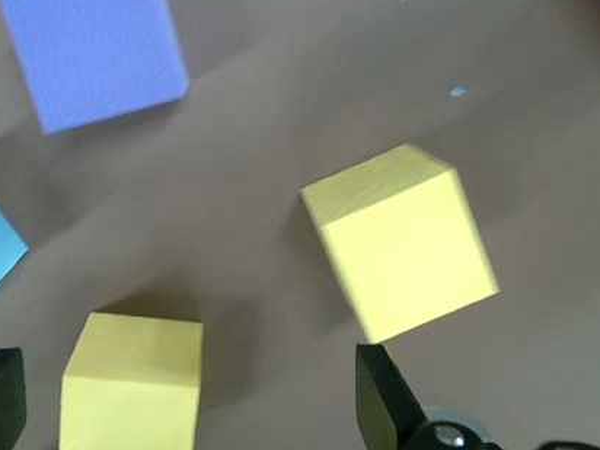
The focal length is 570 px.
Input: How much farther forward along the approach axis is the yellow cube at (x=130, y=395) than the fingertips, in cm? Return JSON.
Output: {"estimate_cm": 8.3}
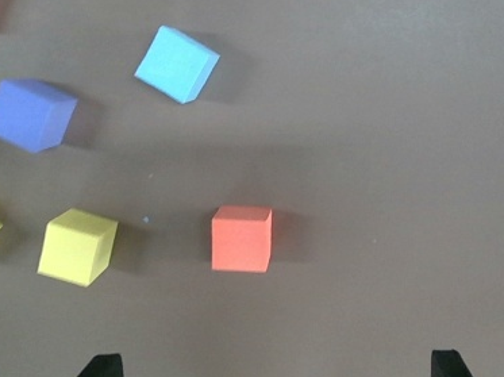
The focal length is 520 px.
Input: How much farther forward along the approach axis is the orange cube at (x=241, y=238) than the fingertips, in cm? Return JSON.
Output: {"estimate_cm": 42.0}
